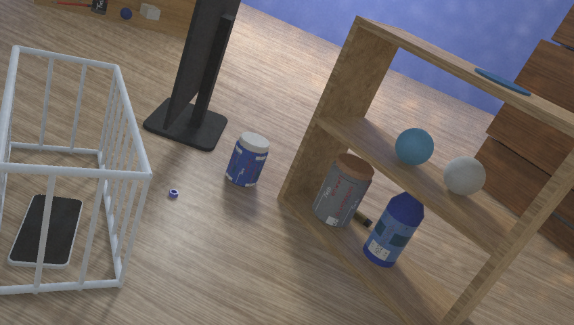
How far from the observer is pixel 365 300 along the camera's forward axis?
72.5 centimetres

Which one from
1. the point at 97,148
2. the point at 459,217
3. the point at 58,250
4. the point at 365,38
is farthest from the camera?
the point at 97,148

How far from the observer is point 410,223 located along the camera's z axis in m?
0.760

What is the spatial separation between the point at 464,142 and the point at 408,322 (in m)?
1.384

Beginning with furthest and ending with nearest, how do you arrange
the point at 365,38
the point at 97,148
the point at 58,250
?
the point at 97,148, the point at 365,38, the point at 58,250

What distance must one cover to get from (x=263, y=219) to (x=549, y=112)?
0.504 m

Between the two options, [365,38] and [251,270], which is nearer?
[251,270]

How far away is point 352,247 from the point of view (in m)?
0.827

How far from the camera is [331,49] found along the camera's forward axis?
2.708 metres

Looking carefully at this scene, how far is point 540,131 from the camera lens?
126.6 centimetres

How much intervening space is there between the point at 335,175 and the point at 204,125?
39.7 cm

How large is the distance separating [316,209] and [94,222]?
472mm

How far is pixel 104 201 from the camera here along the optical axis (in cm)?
68.8

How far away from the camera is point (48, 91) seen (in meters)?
0.699

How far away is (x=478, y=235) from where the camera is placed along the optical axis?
24.29 inches

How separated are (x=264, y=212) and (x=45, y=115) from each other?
1.395 feet

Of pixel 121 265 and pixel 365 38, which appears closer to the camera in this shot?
pixel 121 265

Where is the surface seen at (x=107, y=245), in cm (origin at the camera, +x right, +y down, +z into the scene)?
(-26.3, 12.2, 62.0)

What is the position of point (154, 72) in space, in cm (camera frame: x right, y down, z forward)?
(-39.5, -26.8, 126.2)

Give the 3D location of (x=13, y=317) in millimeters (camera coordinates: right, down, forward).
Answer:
(-310, 175, 478)

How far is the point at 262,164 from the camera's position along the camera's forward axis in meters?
0.883

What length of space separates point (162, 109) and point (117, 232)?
46.8cm
